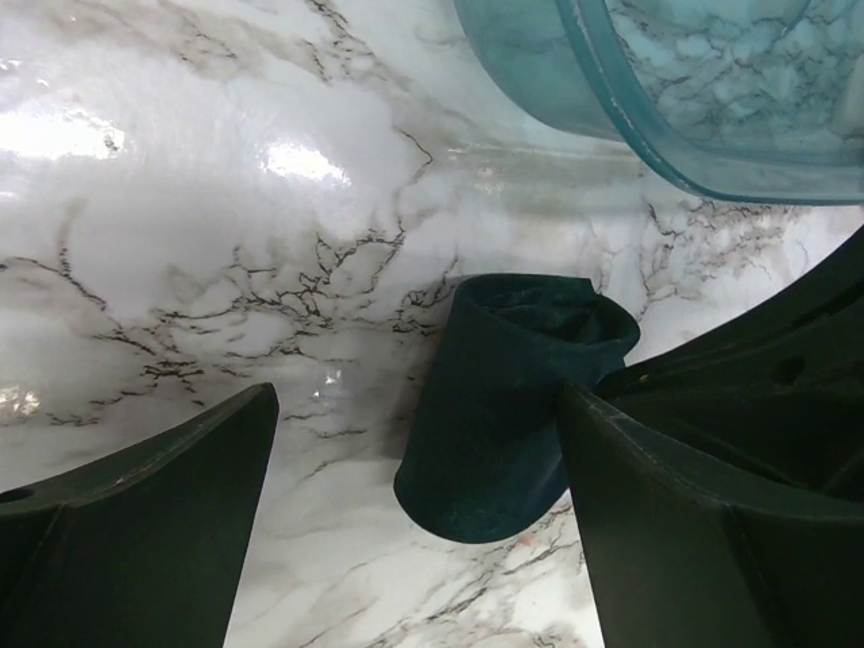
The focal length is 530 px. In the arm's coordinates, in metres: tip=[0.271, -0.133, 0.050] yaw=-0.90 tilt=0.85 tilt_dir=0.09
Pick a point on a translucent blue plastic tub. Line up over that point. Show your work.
Translucent blue plastic tub: pixel (736, 95)
Where the gripper would land: (360, 368)
Gap right in the picture ≈ 0.200 m
Gap up in the picture ≈ 0.111 m
Picture right, in the arm's axes = (cos(yaw), sin(yaw)) = (cos(-0.90), sin(-0.90)) = (0.622, -0.783)
Picture up, in the arm's axes = (-sin(yaw), cos(yaw)) = (0.783, 0.622)
Move = gap right × picture right + gap up × picture up = 0.200 × (0.622, -0.783) + 0.111 × (0.783, 0.622) = (0.211, -0.088) m
Target = tip + move = (0.271, -0.133) + (0.211, -0.088) = (0.482, -0.221) m
Length of the move = √(0.211² + (-0.088)²) = 0.229 m
Lined up before moving (within 0.02 m)? 0.229 ≥ 0.02, so no
